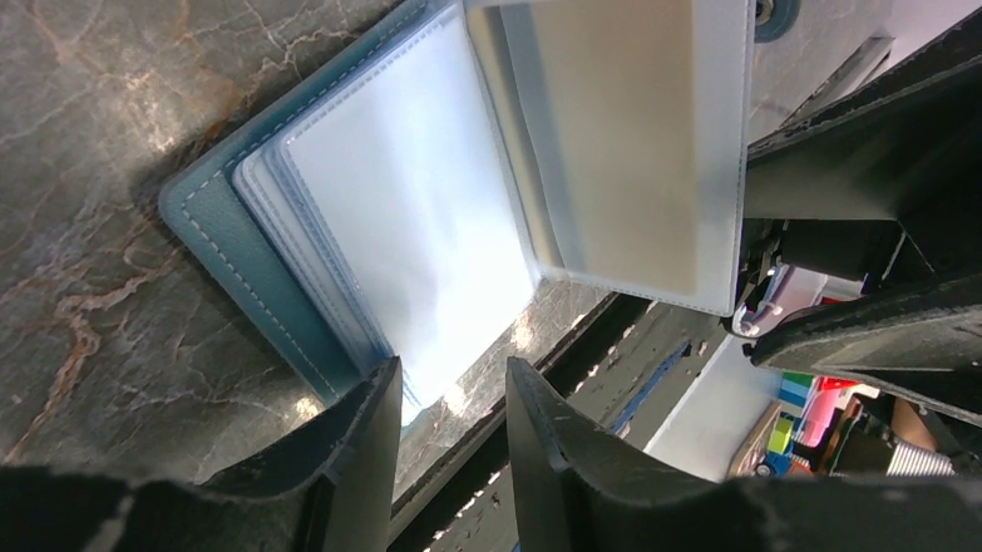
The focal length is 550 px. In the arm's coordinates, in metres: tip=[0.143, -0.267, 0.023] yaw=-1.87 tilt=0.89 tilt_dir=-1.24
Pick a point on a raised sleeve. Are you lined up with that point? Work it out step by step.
Raised sleeve: pixel (633, 138)
Spot straight below the gripper: (431, 360)
Error right in the image ≈ 0.031 m
Error up in the image ≈ 0.061 m
Image right, in the arm's axes = (cos(yaw), sin(yaw)) = (cos(-1.87), sin(-1.87)) = (-0.295, -0.956)
Image up, in the arm's axes = (-sin(yaw), cos(yaw)) = (0.956, -0.295)
Move = error right × image right + error up × image up = 0.031 × (-0.295, -0.956) + 0.061 × (0.956, -0.295) = (0.049, -0.048) m
Goal = tip + move = (0.143, -0.267) + (0.049, -0.048) = (0.192, -0.315) m
Length of the move = √(0.049² + (-0.048)²) = 0.069 m
Lined up (within 0.02 m)? 0.069 ≥ 0.02, so no
